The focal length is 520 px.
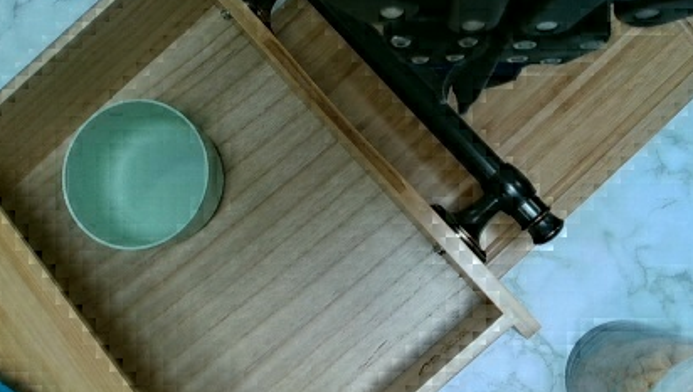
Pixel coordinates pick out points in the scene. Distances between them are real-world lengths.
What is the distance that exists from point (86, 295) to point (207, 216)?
0.421ft

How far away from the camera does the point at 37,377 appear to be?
0.332 metres

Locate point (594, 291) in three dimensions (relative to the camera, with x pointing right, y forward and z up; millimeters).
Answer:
(202, 423, -78)

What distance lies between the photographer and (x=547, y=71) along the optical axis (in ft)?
1.403

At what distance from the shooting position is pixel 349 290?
417 mm

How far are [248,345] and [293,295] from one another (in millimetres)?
55

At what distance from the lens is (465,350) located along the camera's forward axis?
327mm

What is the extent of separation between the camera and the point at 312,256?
16.66 inches

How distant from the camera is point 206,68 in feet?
1.462

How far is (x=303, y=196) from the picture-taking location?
42.8 cm

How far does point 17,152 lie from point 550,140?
43.2cm

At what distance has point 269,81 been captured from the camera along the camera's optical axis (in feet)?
1.441

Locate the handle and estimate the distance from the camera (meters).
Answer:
(458, 138), 0.358 meters

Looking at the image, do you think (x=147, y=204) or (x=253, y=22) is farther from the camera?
(x=147, y=204)

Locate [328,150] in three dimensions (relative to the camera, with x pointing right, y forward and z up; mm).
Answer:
(-15, 430, 38)

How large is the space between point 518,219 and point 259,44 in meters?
0.212

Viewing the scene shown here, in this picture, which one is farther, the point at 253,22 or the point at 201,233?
the point at 201,233
